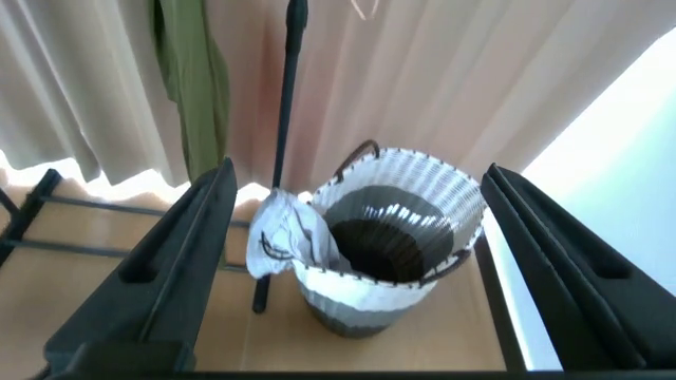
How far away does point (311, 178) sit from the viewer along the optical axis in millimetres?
1182

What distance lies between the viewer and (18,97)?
80.6 centimetres

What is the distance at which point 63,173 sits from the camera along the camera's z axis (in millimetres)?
1030

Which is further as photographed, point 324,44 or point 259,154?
point 259,154

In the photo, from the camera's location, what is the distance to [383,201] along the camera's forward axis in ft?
3.41

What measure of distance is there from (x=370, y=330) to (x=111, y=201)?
0.86 m

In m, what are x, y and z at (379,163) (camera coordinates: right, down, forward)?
(0.117, -0.075, 0.926)

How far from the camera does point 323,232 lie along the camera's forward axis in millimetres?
727

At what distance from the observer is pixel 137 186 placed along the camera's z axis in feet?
3.51

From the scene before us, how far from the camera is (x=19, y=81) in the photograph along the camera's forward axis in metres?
0.78

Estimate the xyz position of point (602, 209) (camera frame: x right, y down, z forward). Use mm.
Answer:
(658, 47, 836)

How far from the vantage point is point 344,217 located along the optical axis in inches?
41.69

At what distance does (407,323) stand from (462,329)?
7.47 inches

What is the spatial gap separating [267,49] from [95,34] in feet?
1.16

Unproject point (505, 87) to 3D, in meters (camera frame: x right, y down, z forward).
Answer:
(0.454, -0.279, 0.915)

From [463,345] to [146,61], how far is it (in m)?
1.18

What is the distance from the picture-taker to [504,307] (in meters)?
1.10

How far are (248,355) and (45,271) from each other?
1.886 feet

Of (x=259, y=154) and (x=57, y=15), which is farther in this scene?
(x=259, y=154)

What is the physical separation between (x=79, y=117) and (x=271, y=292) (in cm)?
70.3
